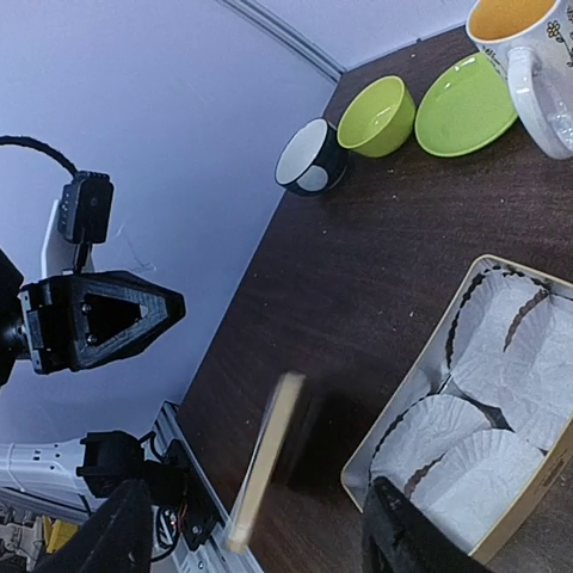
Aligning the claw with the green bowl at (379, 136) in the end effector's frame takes 14.2 centimetres right and 7.0 centimetres up.
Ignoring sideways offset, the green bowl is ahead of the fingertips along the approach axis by 38.3 centimetres.
